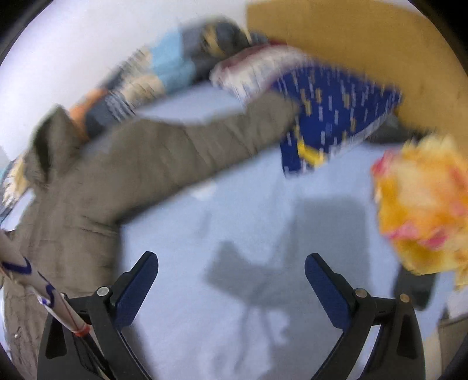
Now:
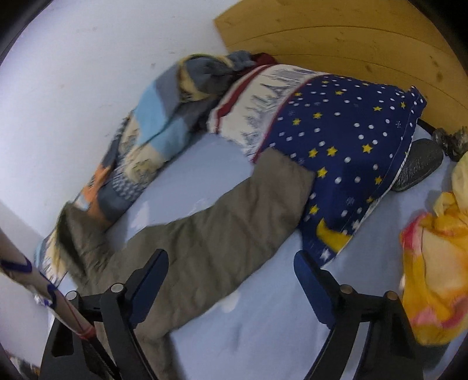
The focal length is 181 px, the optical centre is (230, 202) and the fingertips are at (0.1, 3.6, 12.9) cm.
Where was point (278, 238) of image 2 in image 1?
[262, 142]
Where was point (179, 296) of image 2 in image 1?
[152, 170]
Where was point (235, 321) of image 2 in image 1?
[206, 210]
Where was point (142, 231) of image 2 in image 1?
[132, 124]
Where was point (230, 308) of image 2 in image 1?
[203, 198]
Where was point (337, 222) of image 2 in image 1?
[316, 143]
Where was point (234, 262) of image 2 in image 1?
[217, 151]
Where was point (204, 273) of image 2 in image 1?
[185, 154]
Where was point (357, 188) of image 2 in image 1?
[336, 126]
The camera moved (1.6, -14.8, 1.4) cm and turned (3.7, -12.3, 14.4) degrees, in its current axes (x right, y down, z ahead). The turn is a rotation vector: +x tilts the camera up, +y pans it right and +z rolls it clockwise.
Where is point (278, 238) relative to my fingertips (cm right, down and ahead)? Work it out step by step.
In image 1: (262, 142)
Lens distortion: small
Without the rotation = (262, 142) rotated by (-3.7, 12.3, -14.4) degrees = (287, 141)
Shift in y = 141 − 238 = -97 px
Pixels from centre = 141 − 202 = -61 px
Depth = (focal length × move down − pixels from centre × move ahead) ÷ shift = (181 × (-14.8) − (-61) × 1.4) ÷ (-97) = (-2678.8 − (-85.4)) ÷ (-97) = -2593.4 ÷ (-97) = 26.7 cm
Right of the camera ≈ 7.3 cm
Down from the camera ≈ 5.5 cm
From the fingertips = (right, down, depth) − fingertips = (7.3, 5.5, 26.7) − (0.1, 3.6, 12.9) = (7.2, 1.9, 13.8) cm
Would closing now pinch that exact spot? no
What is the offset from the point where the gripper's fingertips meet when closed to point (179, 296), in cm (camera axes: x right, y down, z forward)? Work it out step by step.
In image 1: (152, 170)
Lens distortion: too large to triangulate
Depth ≈ 23.9 cm
Right of the camera ≈ -7.8 cm
Down from the camera ≈ 14.3 cm
From the fingertips = (right, down, depth) − fingertips = (-7.8, 14.3, 23.9) − (0.1, 3.6, 12.9) = (-7.9, 10.7, 11.0) cm
Would closing now pinch that exact spot? no
